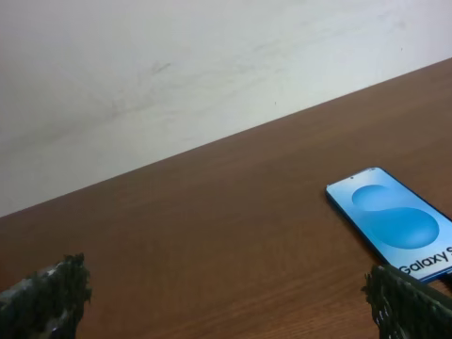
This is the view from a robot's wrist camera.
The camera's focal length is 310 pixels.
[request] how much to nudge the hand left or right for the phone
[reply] 17.0 cm right
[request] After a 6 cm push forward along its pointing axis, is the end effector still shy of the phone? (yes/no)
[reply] Yes
